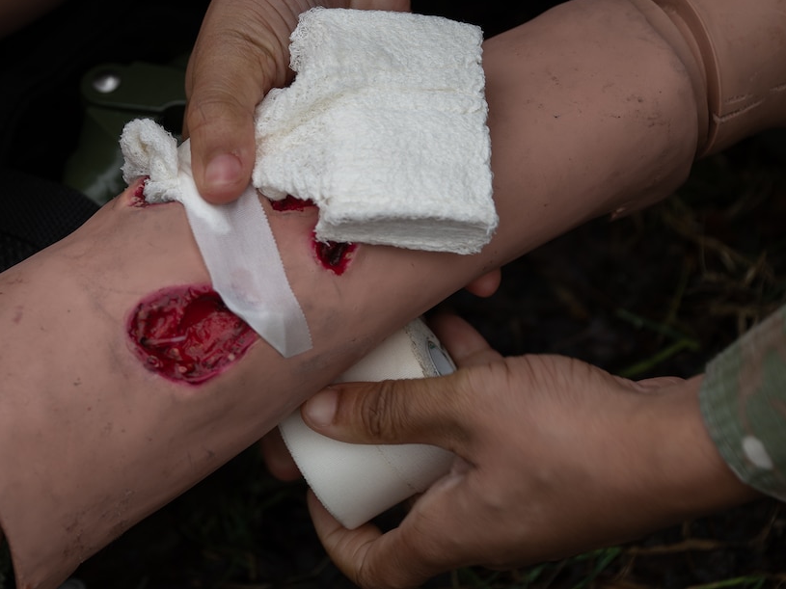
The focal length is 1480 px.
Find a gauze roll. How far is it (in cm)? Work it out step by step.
Location: (384, 129)
Edge pixels: (304, 14), (465, 252)
Apparent size = sqrt((465 - 304)^2 + (252 - 14)^2) = 287 px
Real size ≈ 12.0 cm
Distance = focal length * real size / apparent size = 1480 * 12.0 / 287 = 61.9 cm
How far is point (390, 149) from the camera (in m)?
0.602
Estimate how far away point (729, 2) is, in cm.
71.1
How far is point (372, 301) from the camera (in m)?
0.631
